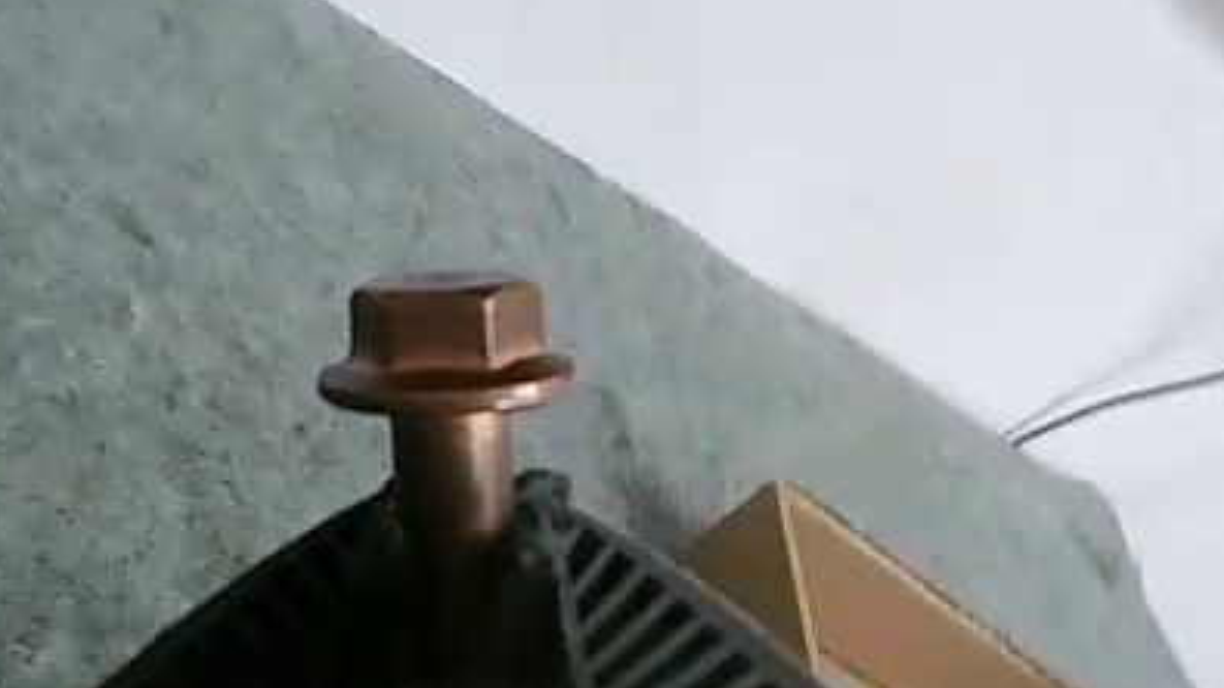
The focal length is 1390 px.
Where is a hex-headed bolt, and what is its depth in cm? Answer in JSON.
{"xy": [444, 345], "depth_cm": 10.7}
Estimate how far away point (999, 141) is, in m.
0.58
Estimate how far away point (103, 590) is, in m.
0.25
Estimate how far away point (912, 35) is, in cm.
52.8
